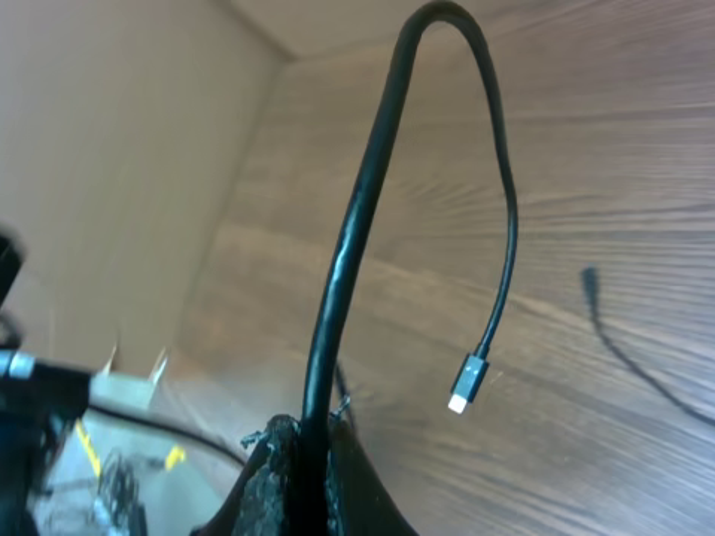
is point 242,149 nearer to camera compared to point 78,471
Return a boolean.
True
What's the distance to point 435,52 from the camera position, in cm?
73.7
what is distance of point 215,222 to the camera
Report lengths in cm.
102.9
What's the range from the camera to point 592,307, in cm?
47.5
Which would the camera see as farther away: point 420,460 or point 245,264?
point 245,264
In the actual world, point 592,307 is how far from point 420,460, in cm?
24.2
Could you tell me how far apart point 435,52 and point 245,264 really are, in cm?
48.9
